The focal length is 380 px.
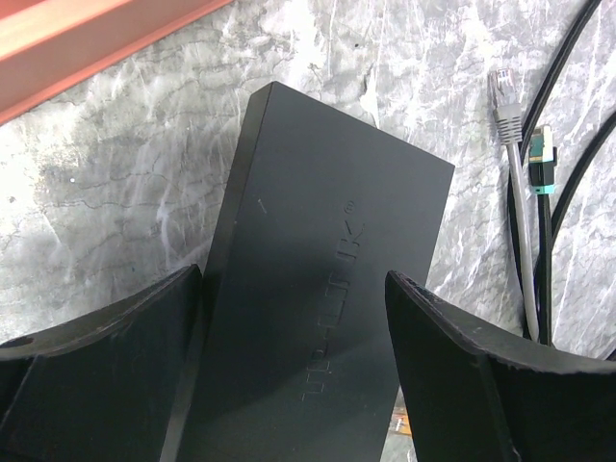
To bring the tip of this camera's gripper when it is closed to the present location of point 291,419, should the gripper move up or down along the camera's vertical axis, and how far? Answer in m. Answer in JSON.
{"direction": "down", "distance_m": 0.055}

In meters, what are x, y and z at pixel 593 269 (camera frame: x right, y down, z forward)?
(0.233, 0.030, 0.303)

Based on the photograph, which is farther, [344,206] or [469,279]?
[469,279]

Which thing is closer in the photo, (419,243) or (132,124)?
(132,124)

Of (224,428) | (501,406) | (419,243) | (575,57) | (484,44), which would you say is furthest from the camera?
(575,57)

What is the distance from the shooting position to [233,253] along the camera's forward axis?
0.128 meters

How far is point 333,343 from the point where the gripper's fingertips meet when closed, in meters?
0.031

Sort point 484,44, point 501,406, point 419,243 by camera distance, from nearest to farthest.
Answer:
point 501,406 < point 419,243 < point 484,44

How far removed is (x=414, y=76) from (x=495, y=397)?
174 millimetres

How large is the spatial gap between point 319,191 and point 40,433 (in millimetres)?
103

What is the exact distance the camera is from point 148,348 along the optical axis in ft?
0.338

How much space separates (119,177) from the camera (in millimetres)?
137

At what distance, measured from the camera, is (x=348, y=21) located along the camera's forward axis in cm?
17.4

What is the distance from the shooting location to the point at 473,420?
2.79 inches

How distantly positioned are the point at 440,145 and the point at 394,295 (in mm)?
112

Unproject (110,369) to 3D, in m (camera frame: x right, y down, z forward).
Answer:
(-0.044, 0.030, 0.083)

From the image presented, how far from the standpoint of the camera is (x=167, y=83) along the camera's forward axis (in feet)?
0.462

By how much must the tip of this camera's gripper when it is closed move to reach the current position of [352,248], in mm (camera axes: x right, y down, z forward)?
(24, -12, 0)

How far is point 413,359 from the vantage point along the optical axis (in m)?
0.110

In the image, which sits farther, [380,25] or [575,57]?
[575,57]

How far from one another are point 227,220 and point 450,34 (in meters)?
0.165

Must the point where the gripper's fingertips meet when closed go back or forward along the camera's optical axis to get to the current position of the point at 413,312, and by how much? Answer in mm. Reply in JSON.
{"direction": "back", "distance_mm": 39}

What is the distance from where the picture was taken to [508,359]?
0.211ft

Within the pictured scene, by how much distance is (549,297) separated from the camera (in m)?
0.247

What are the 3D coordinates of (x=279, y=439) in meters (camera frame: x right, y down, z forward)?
(-0.011, 0.080, 0.146)

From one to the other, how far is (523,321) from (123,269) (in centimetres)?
26.0

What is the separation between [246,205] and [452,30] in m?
0.163
